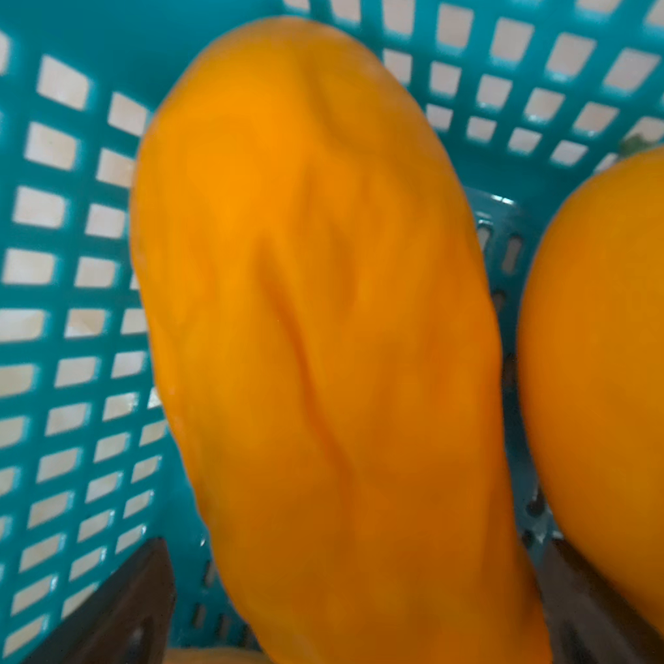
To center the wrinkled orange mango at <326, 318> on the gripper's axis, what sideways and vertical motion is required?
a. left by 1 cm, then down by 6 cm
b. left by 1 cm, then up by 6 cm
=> b.
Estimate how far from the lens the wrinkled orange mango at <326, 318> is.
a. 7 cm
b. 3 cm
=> a.
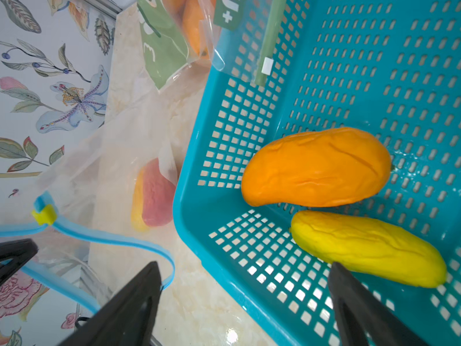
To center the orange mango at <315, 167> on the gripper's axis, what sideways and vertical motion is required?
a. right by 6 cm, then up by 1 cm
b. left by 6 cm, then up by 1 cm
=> a.
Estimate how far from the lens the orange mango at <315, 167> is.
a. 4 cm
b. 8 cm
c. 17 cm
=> c.
